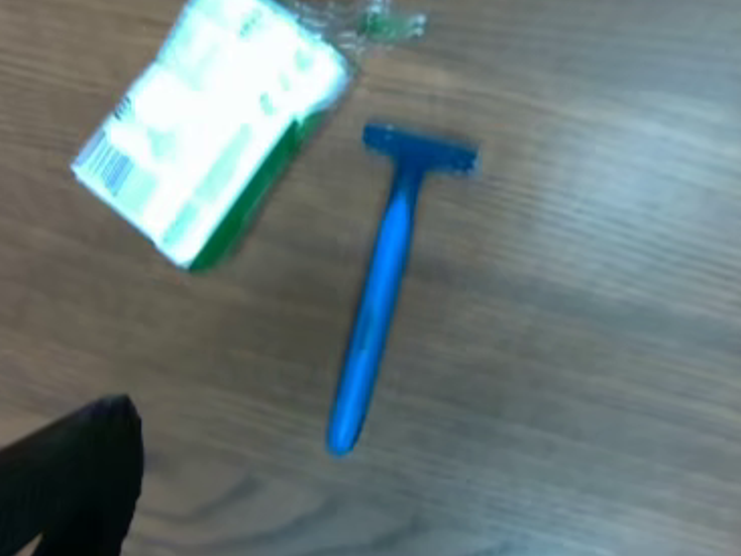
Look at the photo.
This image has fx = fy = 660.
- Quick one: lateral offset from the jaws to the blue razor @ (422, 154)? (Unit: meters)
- 0.015 meters left, more or less.
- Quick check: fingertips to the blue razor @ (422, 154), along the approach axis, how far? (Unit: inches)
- Looks like 5.4 inches.
